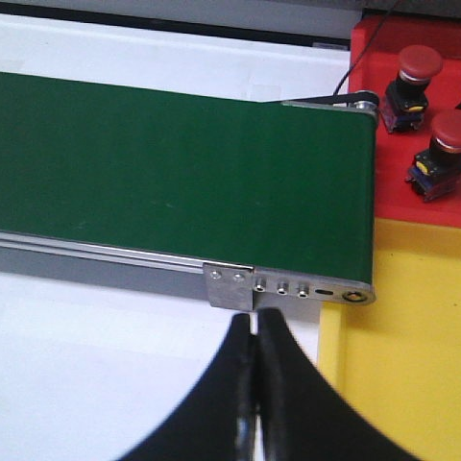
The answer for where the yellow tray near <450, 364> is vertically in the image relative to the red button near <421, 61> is down.
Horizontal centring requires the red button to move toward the left.
